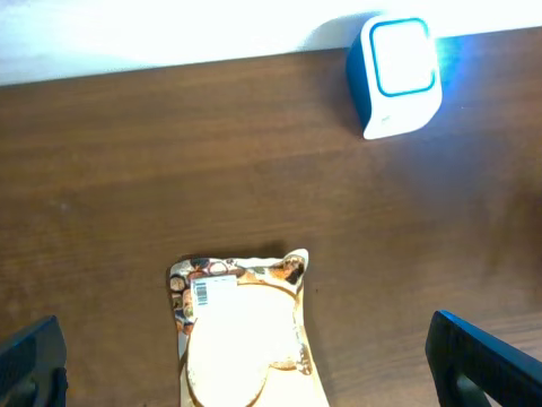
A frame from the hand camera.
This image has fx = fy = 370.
Check: the surface at (247, 304) nearer than 200 mm to camera?
(A) Yes
(B) No
B
what is distance of the surface at (15, 60) to the camera
(A) 412 mm
(B) 691 mm
(C) 246 mm
A
How far from the camera would you say the surface at (18, 213) is?
(A) 200 mm
(B) 403 mm
(C) 809 mm
B
Determine the additional camera distance of the surface at (498, 297) over the surface at (202, 278).
(A) 60 mm
(B) 107 mm
A
Compute the norm of the vector from the surface at (323, 157) to the surface at (202, 278).
(A) 97 mm
(B) 212 mm
B
i need the depth for the surface at (323, 157)
(A) 470 mm
(B) 306 mm
(C) 721 mm
(D) 1105 mm
A
Work out how far the surface at (314, 54) is from the camera's viewpoint.
(A) 510 mm
(B) 241 mm
A
